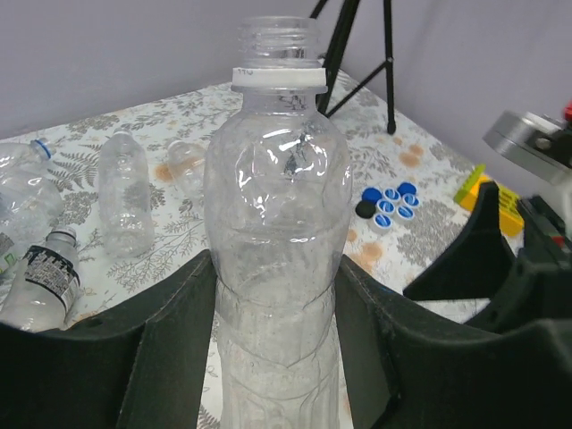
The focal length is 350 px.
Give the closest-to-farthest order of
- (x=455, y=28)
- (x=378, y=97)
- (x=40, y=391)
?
(x=40, y=391)
(x=455, y=28)
(x=378, y=97)

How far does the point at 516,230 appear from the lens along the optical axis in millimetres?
550

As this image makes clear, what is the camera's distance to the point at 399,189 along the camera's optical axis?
582 millimetres

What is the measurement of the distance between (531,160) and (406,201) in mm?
376

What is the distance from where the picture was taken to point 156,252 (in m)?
0.448

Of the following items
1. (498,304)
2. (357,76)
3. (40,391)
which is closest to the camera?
(40,391)

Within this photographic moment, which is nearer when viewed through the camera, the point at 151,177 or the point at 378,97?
the point at 151,177

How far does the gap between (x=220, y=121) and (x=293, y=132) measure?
0.548 m

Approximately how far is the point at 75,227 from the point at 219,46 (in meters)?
0.441

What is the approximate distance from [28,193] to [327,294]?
413 millimetres

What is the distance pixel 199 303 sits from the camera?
117 millimetres

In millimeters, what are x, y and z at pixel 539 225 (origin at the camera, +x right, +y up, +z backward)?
(149, -5, -198)

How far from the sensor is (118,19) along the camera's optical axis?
53.3 centimetres

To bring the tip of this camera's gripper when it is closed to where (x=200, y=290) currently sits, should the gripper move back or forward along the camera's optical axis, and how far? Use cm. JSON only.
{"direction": "back", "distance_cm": 3.1}

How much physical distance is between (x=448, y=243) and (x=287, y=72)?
0.497 metres

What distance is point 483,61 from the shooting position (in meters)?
0.627

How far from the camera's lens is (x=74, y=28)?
503mm

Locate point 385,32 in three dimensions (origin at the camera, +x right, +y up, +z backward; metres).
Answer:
(0.166, 0.288, -0.541)

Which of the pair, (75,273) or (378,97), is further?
(378,97)

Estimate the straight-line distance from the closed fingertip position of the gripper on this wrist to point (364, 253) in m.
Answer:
0.370

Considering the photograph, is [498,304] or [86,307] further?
[86,307]

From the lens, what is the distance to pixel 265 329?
134 mm

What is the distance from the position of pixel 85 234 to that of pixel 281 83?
42.0cm

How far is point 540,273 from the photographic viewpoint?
167 millimetres

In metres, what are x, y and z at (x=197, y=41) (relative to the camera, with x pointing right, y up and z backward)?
(-0.150, 0.326, -0.643)

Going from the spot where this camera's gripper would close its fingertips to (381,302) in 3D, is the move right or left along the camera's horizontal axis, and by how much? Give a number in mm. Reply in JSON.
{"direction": "right", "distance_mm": 28}

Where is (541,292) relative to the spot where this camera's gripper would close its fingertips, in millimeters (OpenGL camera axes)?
(130, -19, -20)
